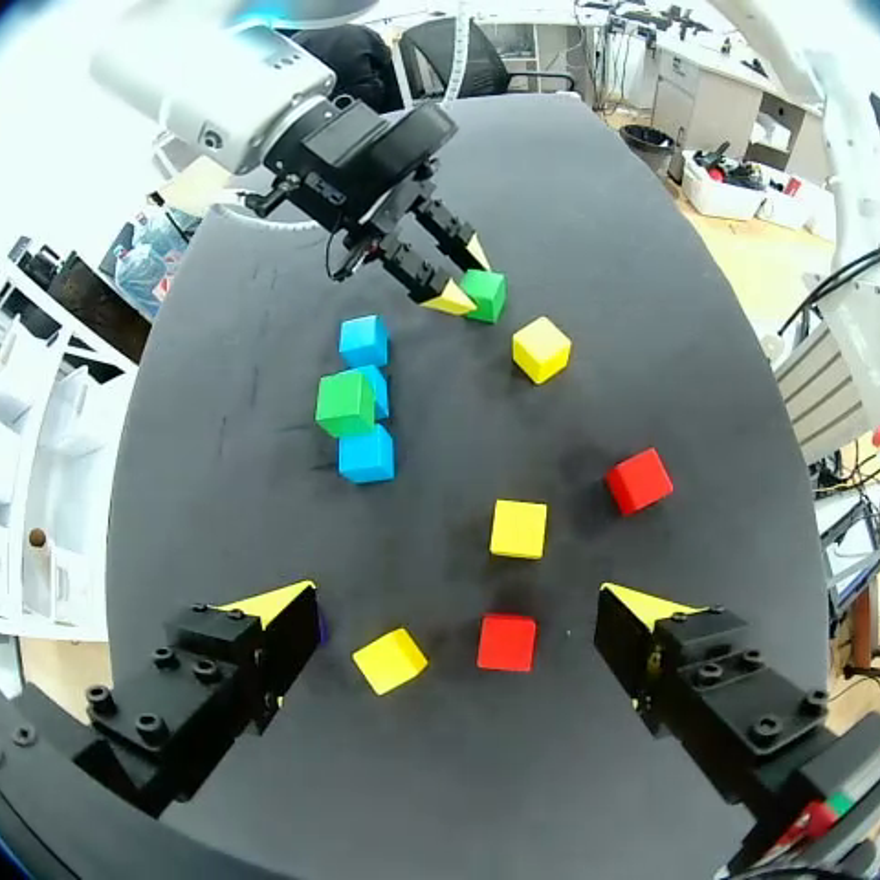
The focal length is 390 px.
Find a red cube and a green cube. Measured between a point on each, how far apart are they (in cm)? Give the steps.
Red cube: at (640, 481), depth ≈ 21.3 cm
Green cube: at (347, 393), depth ≈ 22.8 cm
Gap across the image ≈ 18.5 cm
Depth gap = 22.8 − 21.3 = 1.5 cm
Straight-line distance = √(gap across the image² + depth gap²) = √(18.5² + 1.5²) = 18.6 cm
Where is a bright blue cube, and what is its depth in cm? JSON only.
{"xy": [367, 453], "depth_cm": 24.4}
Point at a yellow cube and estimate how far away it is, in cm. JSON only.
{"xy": [541, 349], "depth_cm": 25.1}
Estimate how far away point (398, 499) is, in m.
0.263
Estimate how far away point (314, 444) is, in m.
0.287
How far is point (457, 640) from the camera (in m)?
0.225
